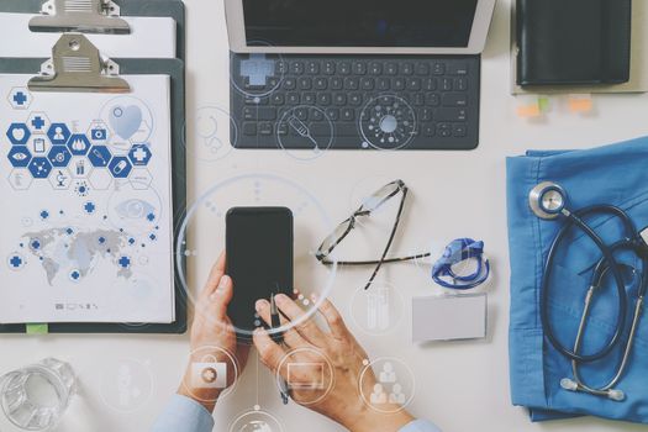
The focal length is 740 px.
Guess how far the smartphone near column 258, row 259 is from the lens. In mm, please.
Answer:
The smartphone near column 258, row 259 sits about 881 mm away.
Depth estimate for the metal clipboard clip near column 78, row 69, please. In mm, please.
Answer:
Approximately 877 mm.
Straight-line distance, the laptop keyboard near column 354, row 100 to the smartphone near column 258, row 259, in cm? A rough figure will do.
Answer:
23 cm or so.
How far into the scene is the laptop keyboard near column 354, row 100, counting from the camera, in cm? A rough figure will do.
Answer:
90 cm.
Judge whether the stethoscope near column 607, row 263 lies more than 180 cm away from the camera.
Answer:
No.
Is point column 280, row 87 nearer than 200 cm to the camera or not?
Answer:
Yes.
